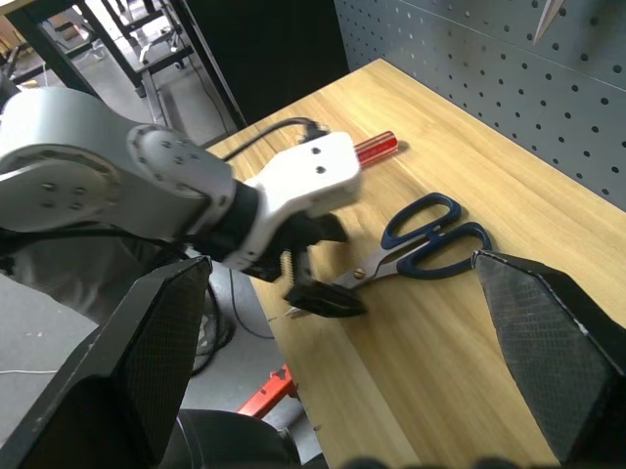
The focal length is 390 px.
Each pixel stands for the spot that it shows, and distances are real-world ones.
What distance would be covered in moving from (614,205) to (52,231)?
398 mm

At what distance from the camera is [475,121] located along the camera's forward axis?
416 mm

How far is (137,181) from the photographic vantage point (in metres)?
0.193

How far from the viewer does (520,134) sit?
365 mm

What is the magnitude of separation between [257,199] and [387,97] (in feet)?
1.059

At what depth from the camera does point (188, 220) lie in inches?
8.94

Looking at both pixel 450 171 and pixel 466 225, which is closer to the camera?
pixel 466 225

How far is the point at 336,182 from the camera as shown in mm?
229

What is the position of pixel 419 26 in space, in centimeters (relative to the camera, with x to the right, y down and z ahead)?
(12.5, -23.7, 43.4)

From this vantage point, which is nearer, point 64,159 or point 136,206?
point 64,159

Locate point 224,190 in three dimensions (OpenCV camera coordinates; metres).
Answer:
(-0.051, -0.027, 0.231)

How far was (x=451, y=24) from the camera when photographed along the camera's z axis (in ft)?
1.241

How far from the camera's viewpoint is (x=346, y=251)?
0.360 m

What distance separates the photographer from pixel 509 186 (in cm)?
35.0

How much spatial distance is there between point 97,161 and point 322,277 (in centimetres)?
21.8

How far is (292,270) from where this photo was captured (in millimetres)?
271

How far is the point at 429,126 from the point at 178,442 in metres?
0.410

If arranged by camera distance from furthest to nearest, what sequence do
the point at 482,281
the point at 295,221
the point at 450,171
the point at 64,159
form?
the point at 450,171 > the point at 295,221 > the point at 64,159 > the point at 482,281

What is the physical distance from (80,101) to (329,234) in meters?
0.209

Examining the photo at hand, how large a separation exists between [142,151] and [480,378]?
25.6 centimetres

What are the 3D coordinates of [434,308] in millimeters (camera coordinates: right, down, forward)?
(98, 58, 301)

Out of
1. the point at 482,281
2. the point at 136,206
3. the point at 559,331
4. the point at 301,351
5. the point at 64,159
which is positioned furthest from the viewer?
the point at 301,351
